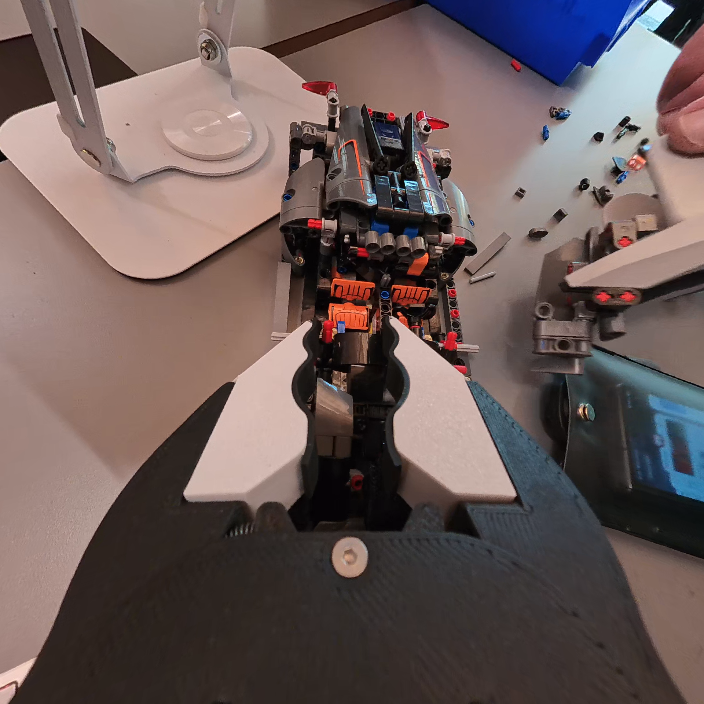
[request] Find the distance between the spot at pixel column 213, row 296 and the camera. Answer in mm. Spell it out.
[reply] one hundred eighty-two millimetres
[request] In terms of distance to the camera, which is greater: the spot at pixel column 27, row 340 or the spot at pixel column 290, row 13?
[reply] the spot at pixel column 290, row 13
[request] Quick check: how far is the spot at pixel column 27, row 340 from the spot at pixel column 660, row 27, in mm? Spell it out.
[reply] one thousand nine hundred sixty-seven millimetres
[request] What distance is the spot at pixel column 176, row 427 from the camera at, in mm? Spell it out.
[reply] one hundred fifty-three millimetres
